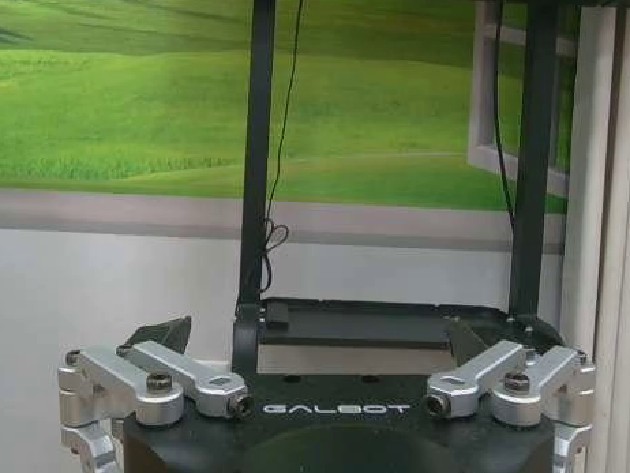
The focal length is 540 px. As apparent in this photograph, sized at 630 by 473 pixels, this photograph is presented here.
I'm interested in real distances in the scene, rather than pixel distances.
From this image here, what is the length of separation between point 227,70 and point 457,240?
0.60 meters

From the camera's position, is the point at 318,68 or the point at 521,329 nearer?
the point at 521,329

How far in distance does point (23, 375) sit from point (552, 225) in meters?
1.17

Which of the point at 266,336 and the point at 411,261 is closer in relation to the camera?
the point at 266,336

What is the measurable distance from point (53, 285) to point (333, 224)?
0.60 metres

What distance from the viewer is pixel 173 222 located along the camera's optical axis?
110.3 centimetres

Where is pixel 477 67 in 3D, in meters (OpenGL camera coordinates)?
(0.336, 0.350, -1.094)

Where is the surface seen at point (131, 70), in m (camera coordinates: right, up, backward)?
(-0.377, 0.343, -1.063)

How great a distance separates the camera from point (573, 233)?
1054 millimetres

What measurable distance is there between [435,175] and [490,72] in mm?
239

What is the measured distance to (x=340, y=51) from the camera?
1.08m

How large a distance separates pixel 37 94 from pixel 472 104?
90.0 centimetres

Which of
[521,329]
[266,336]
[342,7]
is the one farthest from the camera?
[342,7]

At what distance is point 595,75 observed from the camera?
989 millimetres

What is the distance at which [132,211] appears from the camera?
3.596 ft

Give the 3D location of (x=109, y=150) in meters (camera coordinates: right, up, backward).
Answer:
(-0.426, 0.178, -1.079)

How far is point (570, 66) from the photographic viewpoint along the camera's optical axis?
1.09 metres

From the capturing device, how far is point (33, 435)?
1141 millimetres

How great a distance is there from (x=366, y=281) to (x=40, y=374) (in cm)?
72.2

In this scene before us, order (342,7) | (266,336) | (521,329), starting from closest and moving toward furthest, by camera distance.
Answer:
(266,336)
(521,329)
(342,7)

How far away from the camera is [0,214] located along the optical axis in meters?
1.08

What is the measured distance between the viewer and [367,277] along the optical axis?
3.726ft
